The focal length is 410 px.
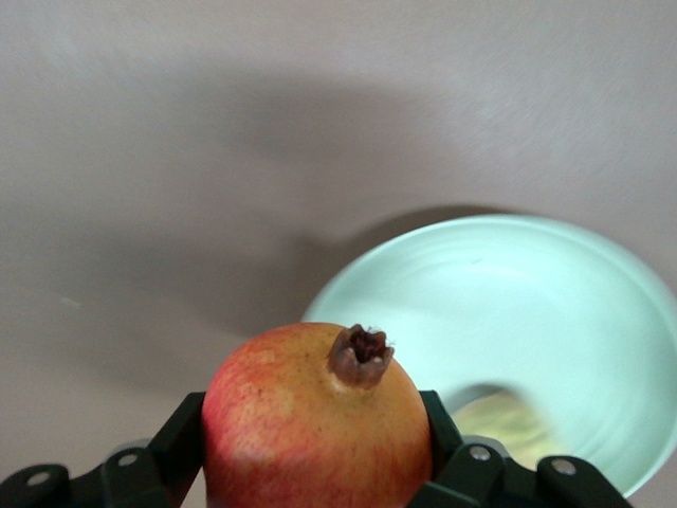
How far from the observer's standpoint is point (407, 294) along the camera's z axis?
0.252 m

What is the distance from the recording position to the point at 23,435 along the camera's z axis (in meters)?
0.348

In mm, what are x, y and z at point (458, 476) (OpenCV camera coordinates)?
(29, 54, 99)

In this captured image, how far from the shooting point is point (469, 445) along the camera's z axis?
4.42 inches

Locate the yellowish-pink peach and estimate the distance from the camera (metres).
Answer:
(514, 421), 0.251 metres

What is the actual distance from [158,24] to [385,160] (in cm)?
15.0

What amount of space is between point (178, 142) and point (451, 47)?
0.547 ft

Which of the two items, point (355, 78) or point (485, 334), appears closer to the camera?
point (355, 78)

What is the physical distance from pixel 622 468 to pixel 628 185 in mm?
176

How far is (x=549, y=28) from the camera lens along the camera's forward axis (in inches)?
8.08

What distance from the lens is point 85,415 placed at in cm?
33.1

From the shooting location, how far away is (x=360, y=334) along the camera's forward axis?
11.2 cm

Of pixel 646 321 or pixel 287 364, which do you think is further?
pixel 646 321

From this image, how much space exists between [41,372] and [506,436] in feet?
1.140

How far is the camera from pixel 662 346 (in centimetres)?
23.4

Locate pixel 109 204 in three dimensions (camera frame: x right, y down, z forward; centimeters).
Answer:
(-15.3, -3.4, 26.9)

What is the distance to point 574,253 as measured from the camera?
0.228m

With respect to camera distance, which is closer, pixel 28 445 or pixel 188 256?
pixel 188 256
